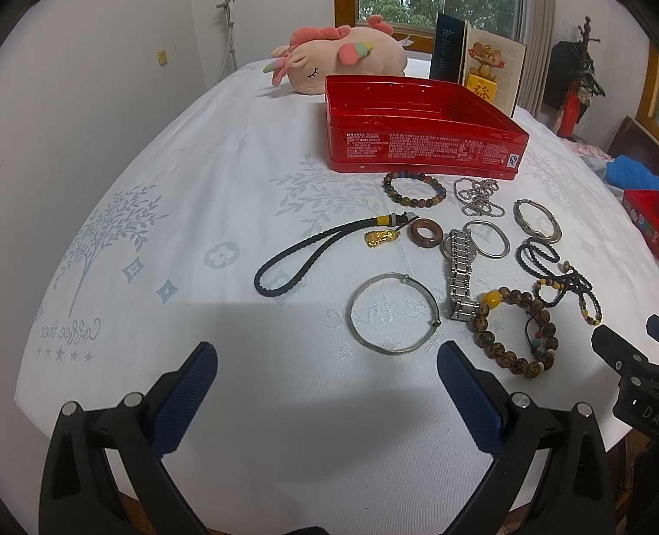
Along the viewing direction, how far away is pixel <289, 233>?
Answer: 22.8 cm
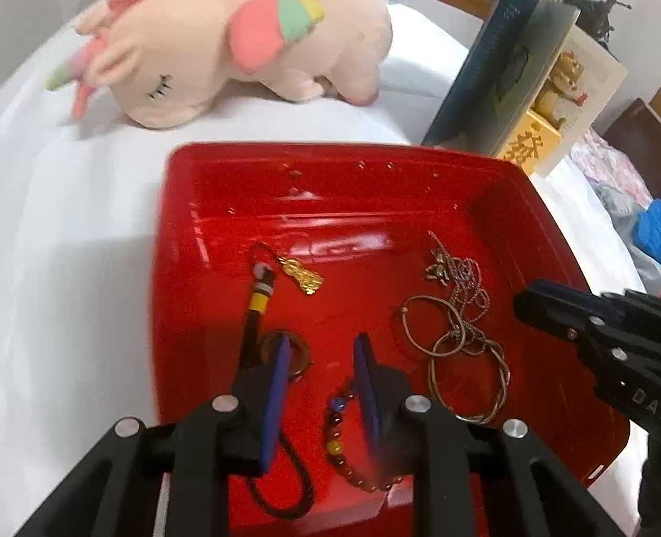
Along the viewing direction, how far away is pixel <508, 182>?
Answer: 22.6 cm
